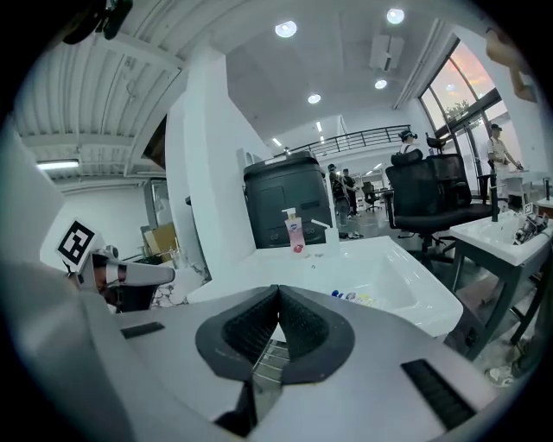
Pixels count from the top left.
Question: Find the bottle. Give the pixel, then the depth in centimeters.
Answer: <350, 296>, 37.9 cm

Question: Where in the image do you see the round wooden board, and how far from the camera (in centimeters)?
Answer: I don't see the round wooden board anywhere in the frame.

